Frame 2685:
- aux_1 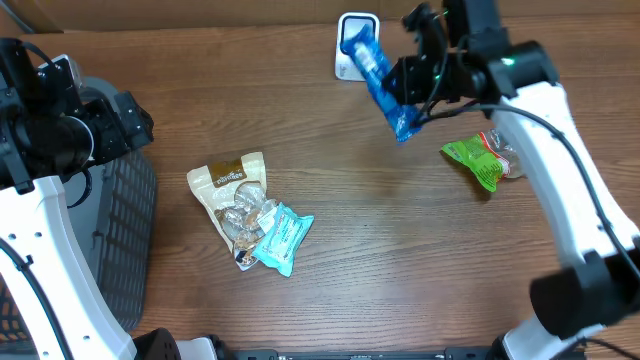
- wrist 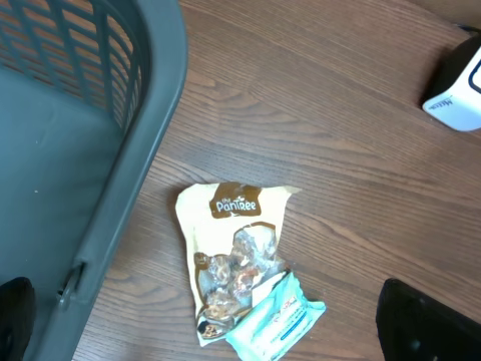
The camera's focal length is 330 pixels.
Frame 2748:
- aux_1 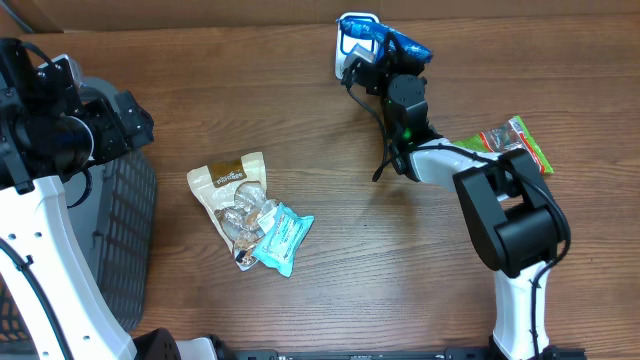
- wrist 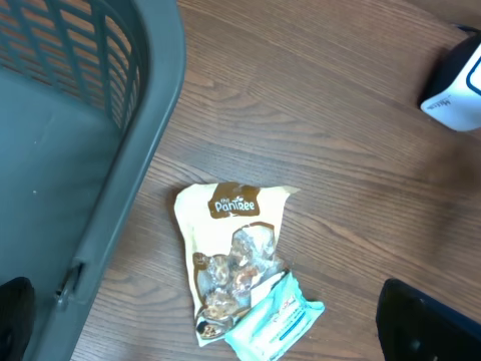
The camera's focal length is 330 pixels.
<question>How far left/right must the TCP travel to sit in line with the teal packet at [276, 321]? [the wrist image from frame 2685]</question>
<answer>That's 0.094 meters right.</answer>
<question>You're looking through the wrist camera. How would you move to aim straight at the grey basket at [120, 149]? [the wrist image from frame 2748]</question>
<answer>Shift 0.038 meters left and 0.018 meters up.</answer>
